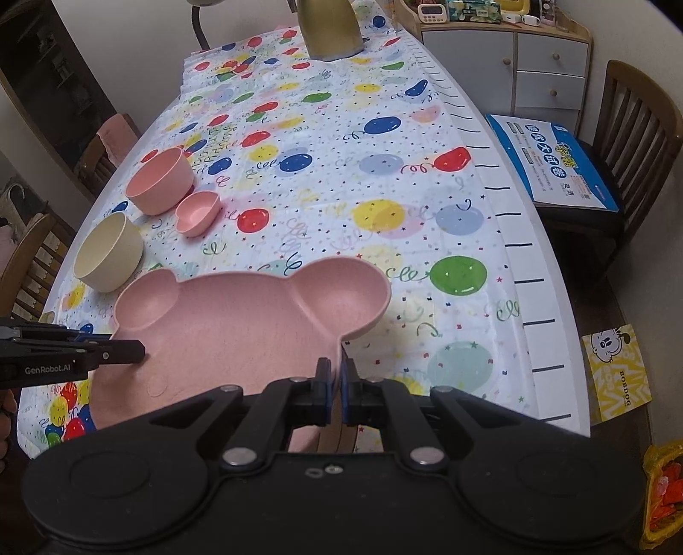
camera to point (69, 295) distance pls 401 mm
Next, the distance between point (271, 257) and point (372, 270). 155 mm
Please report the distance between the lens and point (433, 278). 257 mm
